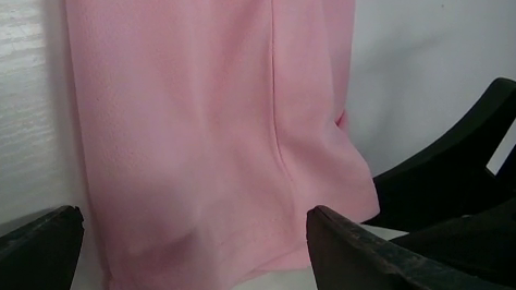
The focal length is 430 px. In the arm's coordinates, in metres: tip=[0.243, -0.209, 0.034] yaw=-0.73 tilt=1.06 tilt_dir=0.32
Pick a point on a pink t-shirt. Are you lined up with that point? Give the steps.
Pink t-shirt: pixel (210, 8)
Going straight down, the gripper lands at: (166, 210)
Gap right in the image: about 0.026 m
Gap up in the image: about 0.081 m
Image right, in the arm's axes = (cos(yaw), sin(yaw)) = (cos(-0.73), sin(-0.73)) = (0.745, -0.667)
Image up, in the arm's axes = (-sin(yaw), cos(yaw)) = (0.667, 0.745)
Move = gap right * image right + gap up * image up = 0.026 * (0.745, -0.667) + 0.081 * (0.667, 0.745) = (0.073, 0.043) m
Target = tip + move = (0.243, -0.209) + (0.073, 0.043) = (0.316, -0.166) m
Length of the move = sqrt(0.073^2 + 0.043^2) = 0.085 m
Lined up (within 0.02 m)? 0.085 >= 0.02, so no
